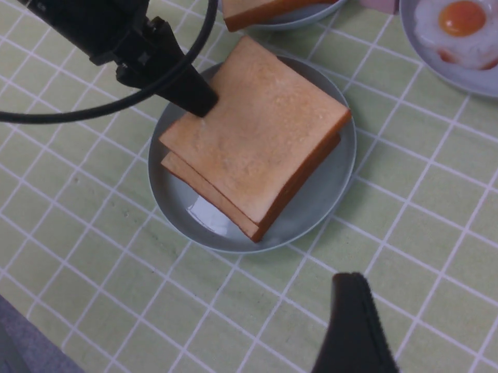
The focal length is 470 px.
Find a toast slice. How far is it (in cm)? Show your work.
Location: (247, 146)
Opposite edges: (211, 184), (300, 75)
Size in the image = sqrt((300 - 211)^2 + (184 - 75)^2) = 141 px
Real size: about 11.7 cm
Distance from the camera = focal length * real size / size in the image = 470 * 11.7 / 141 = 39.0 cm
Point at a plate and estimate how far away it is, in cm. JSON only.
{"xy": [194, 216], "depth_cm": 41.9}
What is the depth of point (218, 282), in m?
0.398
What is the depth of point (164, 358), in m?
0.388
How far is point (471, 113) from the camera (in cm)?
39.4
